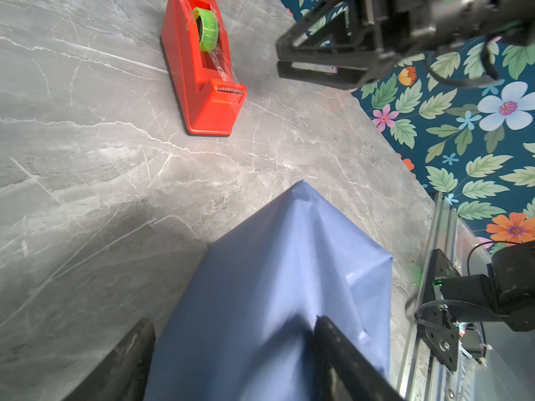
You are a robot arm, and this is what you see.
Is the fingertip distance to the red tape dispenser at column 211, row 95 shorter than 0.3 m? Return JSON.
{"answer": true}

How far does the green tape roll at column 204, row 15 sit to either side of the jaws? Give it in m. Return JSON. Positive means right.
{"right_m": -0.030}

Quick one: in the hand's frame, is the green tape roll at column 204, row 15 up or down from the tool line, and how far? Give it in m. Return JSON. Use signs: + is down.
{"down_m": -0.149}

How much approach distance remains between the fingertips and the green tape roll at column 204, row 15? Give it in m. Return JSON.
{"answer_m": 0.247}

